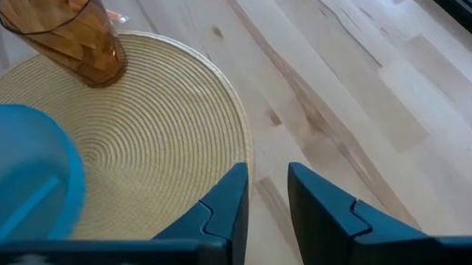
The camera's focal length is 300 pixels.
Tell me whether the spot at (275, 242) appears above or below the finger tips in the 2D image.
Below.

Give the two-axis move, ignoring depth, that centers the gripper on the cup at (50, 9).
Left: 208 mm, then up: 63 mm.

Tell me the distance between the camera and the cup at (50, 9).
Around 299 mm.

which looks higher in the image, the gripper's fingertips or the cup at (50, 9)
The cup at (50, 9).

